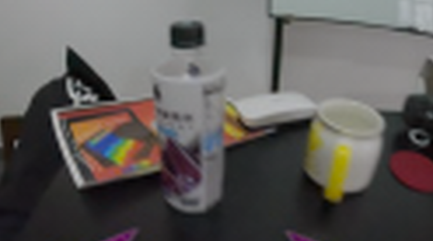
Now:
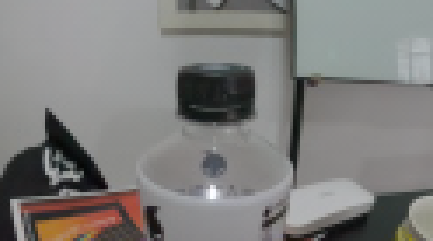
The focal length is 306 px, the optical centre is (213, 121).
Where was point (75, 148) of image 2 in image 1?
[91, 76]
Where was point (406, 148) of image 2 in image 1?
[387, 86]
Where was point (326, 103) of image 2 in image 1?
[304, 39]
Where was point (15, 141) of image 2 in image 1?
[29, 83]
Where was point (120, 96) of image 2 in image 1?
[125, 34]
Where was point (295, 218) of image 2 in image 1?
[248, 112]
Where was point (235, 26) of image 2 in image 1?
out of view
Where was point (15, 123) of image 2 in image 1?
[29, 67]
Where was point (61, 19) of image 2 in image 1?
out of view
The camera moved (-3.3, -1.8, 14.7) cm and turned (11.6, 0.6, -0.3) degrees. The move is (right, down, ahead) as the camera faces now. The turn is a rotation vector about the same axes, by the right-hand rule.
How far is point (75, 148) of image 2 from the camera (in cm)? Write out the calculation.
Same point in image 1: (91, 76)
Lens distortion: too large to triangulate
Depth ≈ 52.7 cm
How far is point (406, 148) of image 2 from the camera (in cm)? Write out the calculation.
Same point in image 1: (387, 86)
Lens distortion: too large to triangulate
Depth ≈ 110.6 cm
